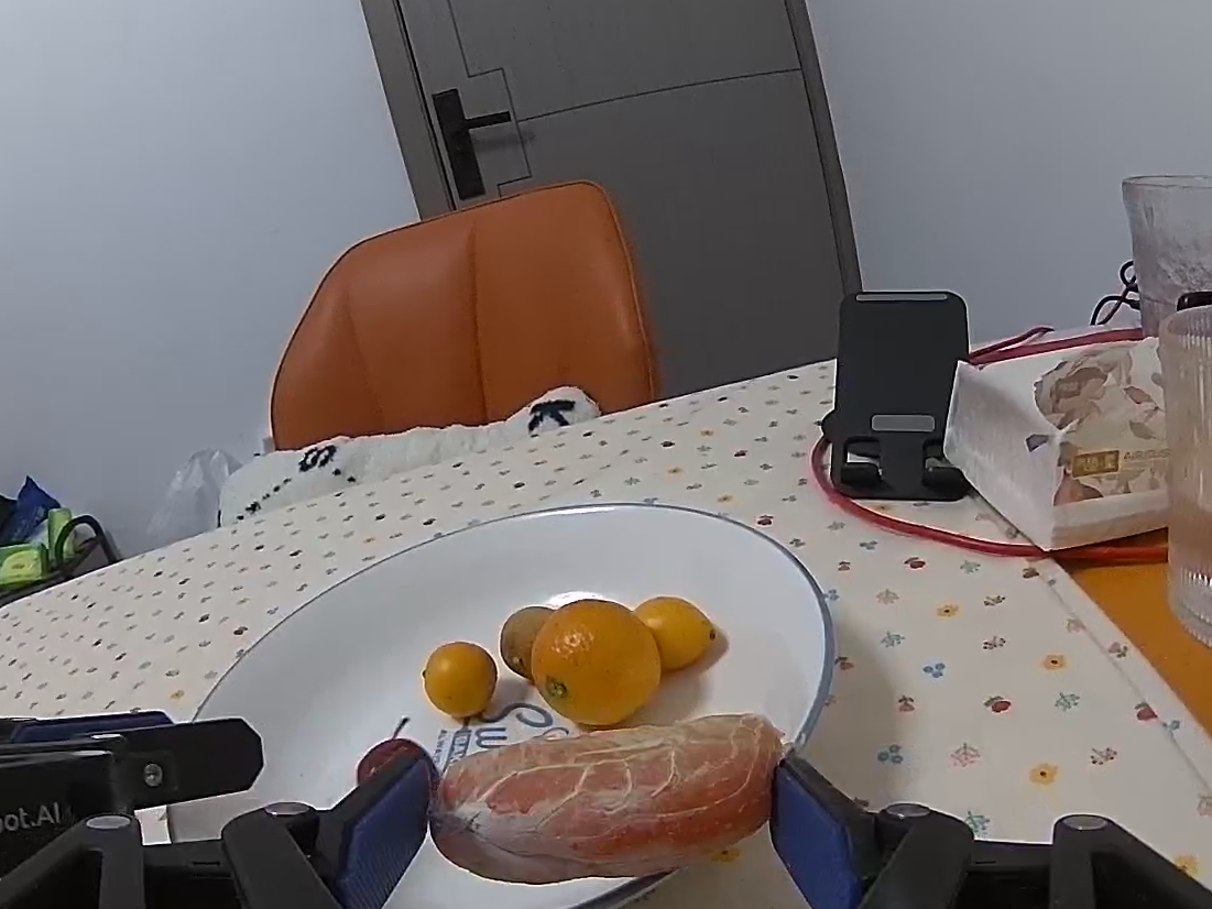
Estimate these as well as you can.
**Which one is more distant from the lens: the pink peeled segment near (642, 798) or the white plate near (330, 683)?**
the white plate

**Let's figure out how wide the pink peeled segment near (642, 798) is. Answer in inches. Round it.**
about 1 inch

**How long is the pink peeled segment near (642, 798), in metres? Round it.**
about 0.06 metres

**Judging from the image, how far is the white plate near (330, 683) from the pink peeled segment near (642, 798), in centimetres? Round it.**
about 20 centimetres

